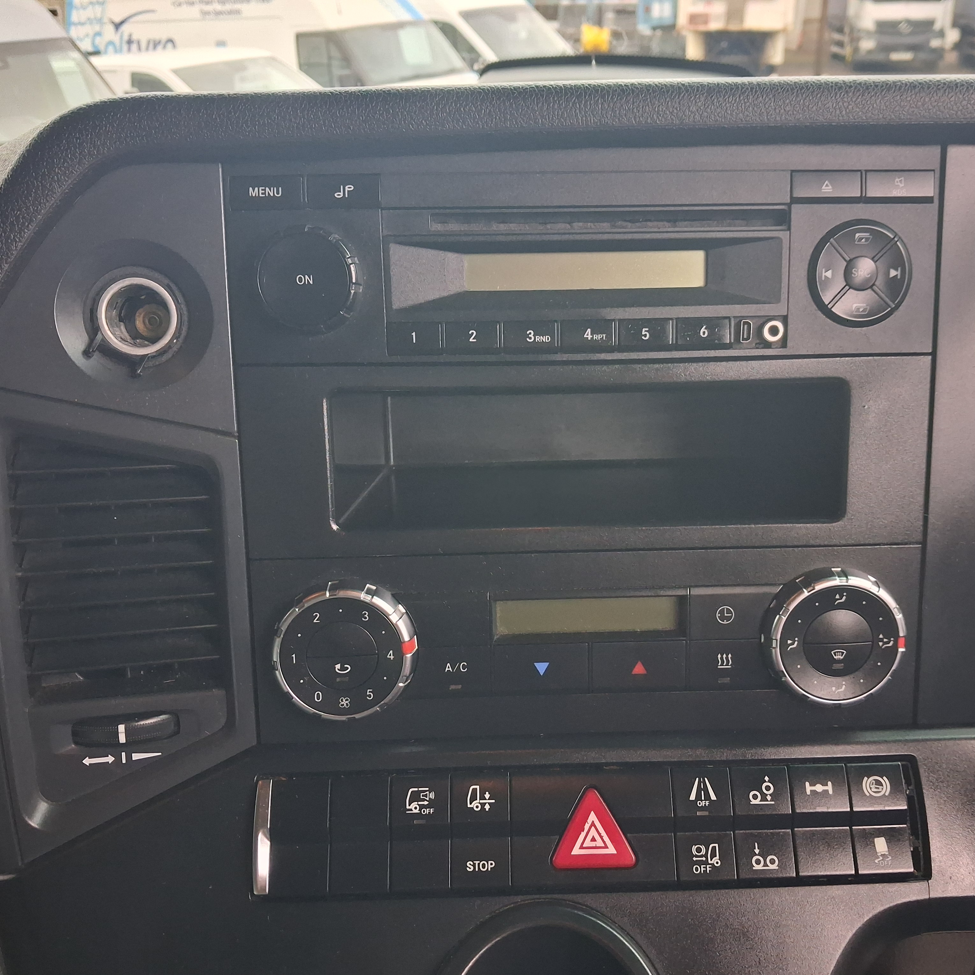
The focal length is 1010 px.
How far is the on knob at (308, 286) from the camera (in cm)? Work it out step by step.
Edge pixels: (308, 228), (308, 332)
True size ≈ 3.4 cm
Size in the image = 332 − 228 = 104 px
Distance from the camera = focal length × true size / size in the image = 1010 × 3.4 / 104 = 33.0 cm
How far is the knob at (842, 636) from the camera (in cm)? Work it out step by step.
Edge pixels: (761, 636), (905, 636)
True size ≈ 5.2 cm
Size in the image = 905 − 761 = 144 px
Distance from the camera = focal length × true size / size in the image = 1010 × 5.2 / 144 = 36.5 cm
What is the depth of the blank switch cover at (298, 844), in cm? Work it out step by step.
Edge pixels: (300, 777), (297, 897)
True size ≈ 4.3 cm
Size in the image = √((300 − 297)² + (897 − 777)²) = 120 px
Distance from the camera = focal length × true size / size in the image = 1010 × 4.3 / 120 = 36.2 cm
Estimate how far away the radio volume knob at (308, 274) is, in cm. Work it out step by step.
Edge pixels: (310, 227), (310, 332)
True size ≈ 3.5 cm
Size in the image = 332 − 227 = 105 px
Distance from the camera = focal length × true size / size in the image = 1010 × 3.5 / 105 = 33.7 cm
